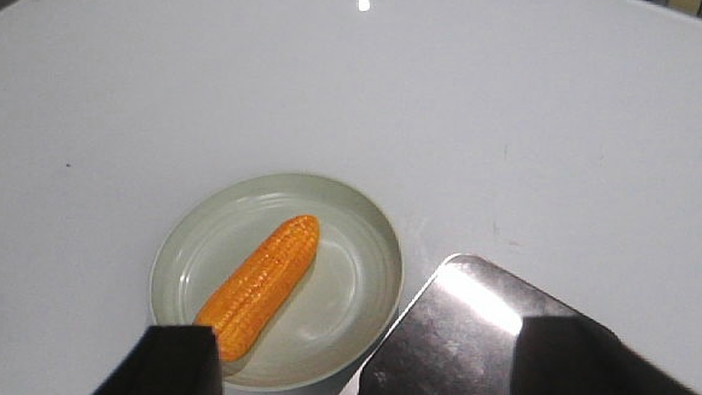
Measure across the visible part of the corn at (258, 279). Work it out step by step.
Physical size ≈ 4.4 cm
Edges: (239, 266), (286, 300)
Apparent size = √((286 − 239)² + (300 − 266)²) = 58 px
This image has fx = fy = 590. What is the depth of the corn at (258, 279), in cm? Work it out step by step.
Distance = focal length × physical size / apparent size = 590 × 4.4 / 58 = 44.8 cm
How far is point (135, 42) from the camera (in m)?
0.705
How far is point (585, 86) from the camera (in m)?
0.627
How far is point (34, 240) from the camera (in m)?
0.525
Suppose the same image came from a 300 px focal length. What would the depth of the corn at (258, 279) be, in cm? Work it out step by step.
Distance = focal length × physical size / apparent size = 300 × 4.4 / 58 = 22.8 cm
